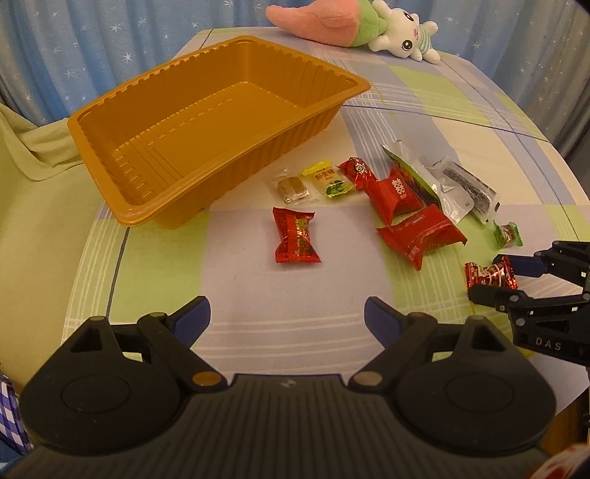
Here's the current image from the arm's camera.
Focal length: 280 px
From the lens, the point at (380, 282) is about 20.3cm away.
From the lens, the point at (171, 39) is about 60.1cm away.
From the lens, the point at (353, 255) is about 21.5cm away.
From the lens, the point at (315, 25) is about 43.0cm away.
From the lens, the point at (485, 121) is about 36.7cm away.
